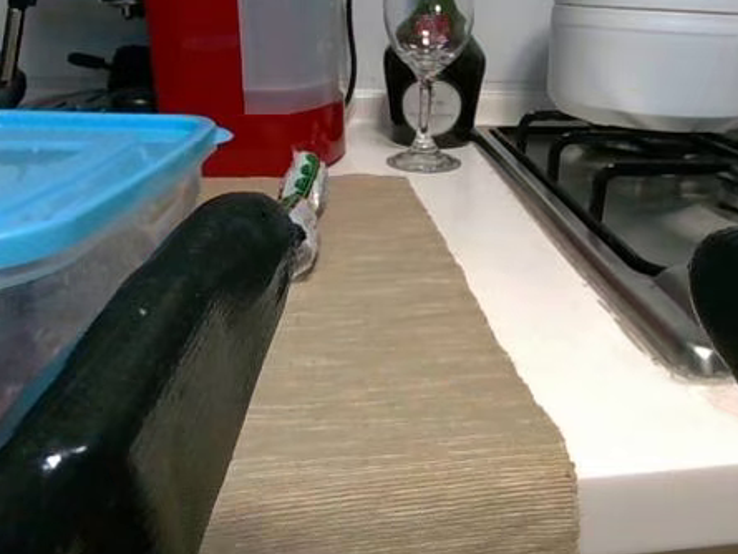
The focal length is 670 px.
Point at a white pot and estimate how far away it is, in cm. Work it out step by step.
Pixel: (652, 70)
Edge pixels: (654, 128), (661, 12)
Size in the image = √((661 − 654)² + (128 − 12)²) = 116 px
Physical size ≈ 8.8 cm
Distance from the camera = focal length × physical size ÷ size in the image = 670 × 8.8 ÷ 116 = 50.8 cm
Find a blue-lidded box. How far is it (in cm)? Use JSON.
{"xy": [43, 206], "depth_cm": 19.0}
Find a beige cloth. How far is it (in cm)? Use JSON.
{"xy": [402, 463], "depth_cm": 20.6}
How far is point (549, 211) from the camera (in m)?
0.439
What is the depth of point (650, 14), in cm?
50.0
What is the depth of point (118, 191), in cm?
20.2
